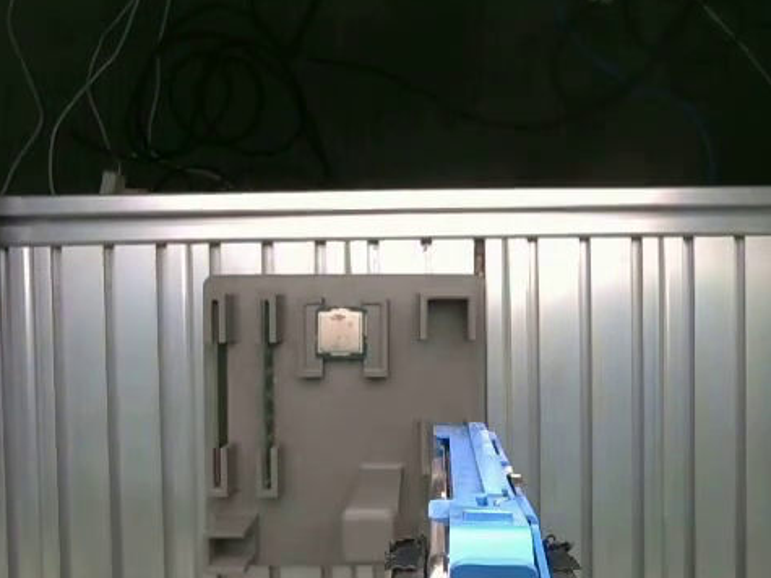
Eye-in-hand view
true width of the grey fixture board = 16 cm
the grey fixture board camera range = 47 cm
